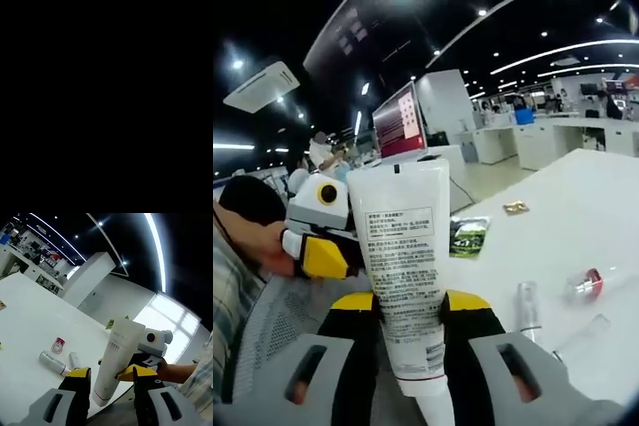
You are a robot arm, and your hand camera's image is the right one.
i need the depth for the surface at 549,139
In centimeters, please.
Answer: 202 cm
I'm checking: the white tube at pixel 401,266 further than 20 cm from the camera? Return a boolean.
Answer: False
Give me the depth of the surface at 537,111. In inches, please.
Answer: 170 in
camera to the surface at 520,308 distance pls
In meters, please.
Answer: 0.21 m
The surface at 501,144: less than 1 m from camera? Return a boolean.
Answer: False
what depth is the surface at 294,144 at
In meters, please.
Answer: 4.16 m
